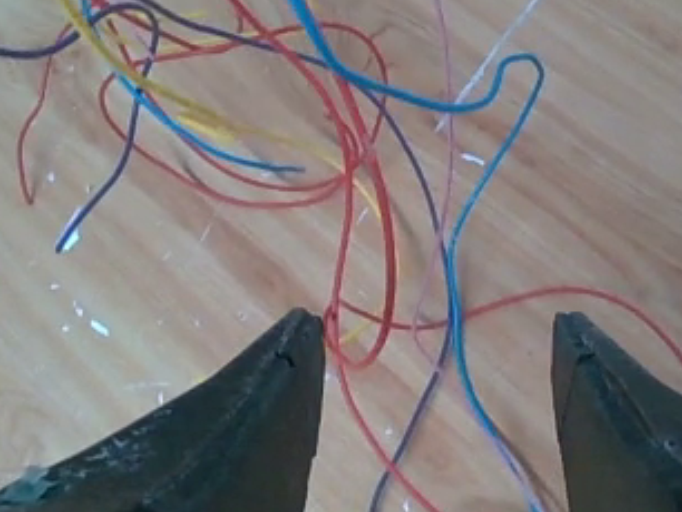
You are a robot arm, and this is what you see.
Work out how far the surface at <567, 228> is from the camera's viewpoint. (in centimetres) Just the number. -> 30.8
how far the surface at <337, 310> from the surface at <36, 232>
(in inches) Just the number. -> 5.0
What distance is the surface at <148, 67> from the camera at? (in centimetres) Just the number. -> 37.2
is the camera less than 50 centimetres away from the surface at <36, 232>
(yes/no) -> yes
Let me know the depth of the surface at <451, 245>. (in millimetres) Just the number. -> 315
